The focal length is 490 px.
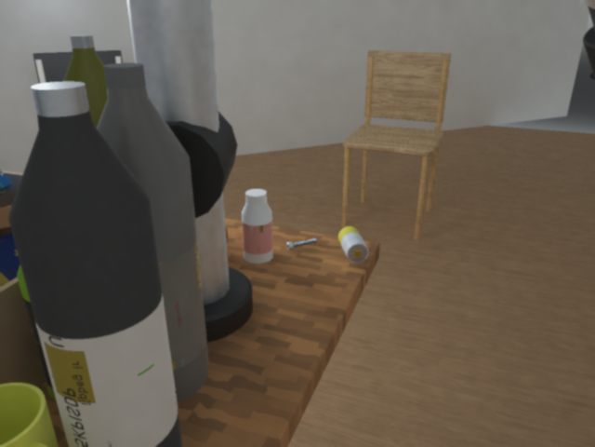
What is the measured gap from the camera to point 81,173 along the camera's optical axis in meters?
0.300

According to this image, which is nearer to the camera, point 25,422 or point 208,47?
point 25,422

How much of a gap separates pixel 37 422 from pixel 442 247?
87.79 inches

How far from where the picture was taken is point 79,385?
342mm

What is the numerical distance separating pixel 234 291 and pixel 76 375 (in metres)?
0.273

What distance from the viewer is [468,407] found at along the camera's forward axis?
146.3 centimetres

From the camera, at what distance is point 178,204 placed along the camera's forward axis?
416mm

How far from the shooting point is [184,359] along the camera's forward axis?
1.546 ft

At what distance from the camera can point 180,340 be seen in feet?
1.511

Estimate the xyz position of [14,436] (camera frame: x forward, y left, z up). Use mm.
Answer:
(409, 234, -176)

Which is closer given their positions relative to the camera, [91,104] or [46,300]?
[46,300]

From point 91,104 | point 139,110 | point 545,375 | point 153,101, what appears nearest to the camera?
point 139,110

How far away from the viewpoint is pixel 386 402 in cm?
148.0

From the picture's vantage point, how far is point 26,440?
0.349 metres

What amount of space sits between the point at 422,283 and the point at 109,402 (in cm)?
187.2

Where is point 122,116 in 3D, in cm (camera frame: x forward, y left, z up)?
(38.7, 13.7, 8.3)

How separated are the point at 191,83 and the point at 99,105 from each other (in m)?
0.295

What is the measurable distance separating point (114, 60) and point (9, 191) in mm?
2096

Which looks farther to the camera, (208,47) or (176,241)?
(208,47)

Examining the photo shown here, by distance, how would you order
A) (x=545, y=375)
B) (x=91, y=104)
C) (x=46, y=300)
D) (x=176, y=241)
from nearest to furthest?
(x=46, y=300) < (x=176, y=241) < (x=91, y=104) < (x=545, y=375)

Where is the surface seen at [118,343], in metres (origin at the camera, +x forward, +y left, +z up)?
(0.336, 0.121, -0.081)

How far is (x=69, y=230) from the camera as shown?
29.5cm
